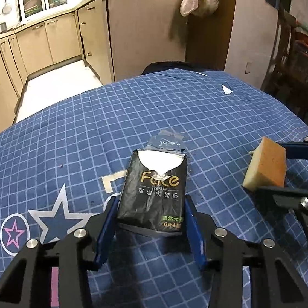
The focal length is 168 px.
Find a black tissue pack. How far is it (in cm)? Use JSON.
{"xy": [155, 188], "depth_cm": 11.8}
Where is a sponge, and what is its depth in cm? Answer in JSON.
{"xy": [266, 166], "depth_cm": 11.6}
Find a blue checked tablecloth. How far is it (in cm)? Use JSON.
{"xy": [67, 144], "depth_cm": 16.9}
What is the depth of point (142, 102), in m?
0.21
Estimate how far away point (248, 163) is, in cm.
15.6
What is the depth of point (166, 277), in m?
0.10
